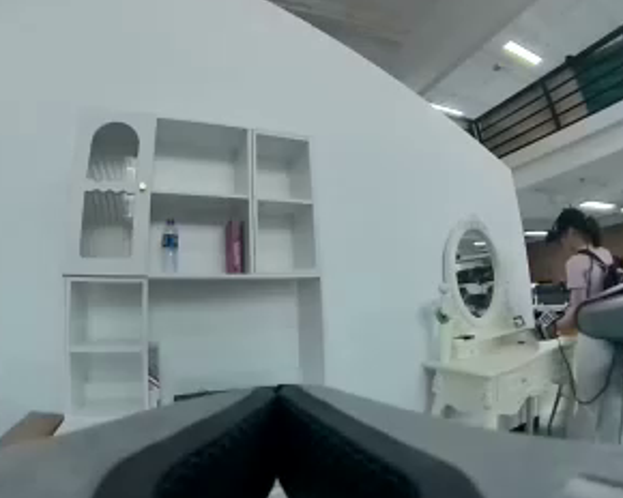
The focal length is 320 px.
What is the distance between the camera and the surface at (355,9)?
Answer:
approx. 432.7 cm
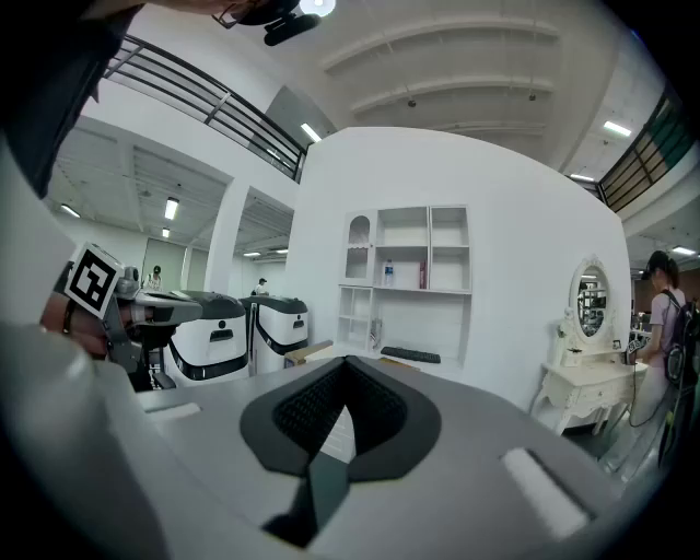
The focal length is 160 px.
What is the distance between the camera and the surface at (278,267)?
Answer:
approx. 517.9 cm
